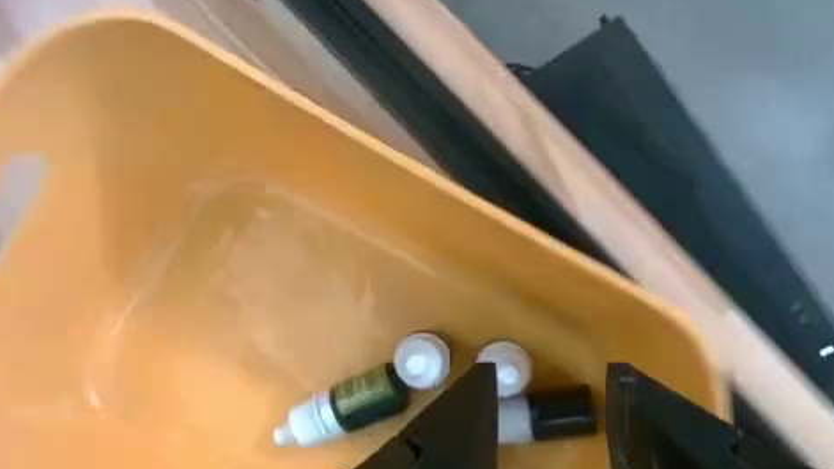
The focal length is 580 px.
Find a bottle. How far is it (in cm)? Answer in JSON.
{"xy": [369, 399], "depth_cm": 19.8}
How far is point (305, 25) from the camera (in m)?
0.223
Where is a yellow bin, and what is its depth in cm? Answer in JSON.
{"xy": [222, 261], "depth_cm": 21.5}
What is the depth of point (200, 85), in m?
0.161
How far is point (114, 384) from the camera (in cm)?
21.1
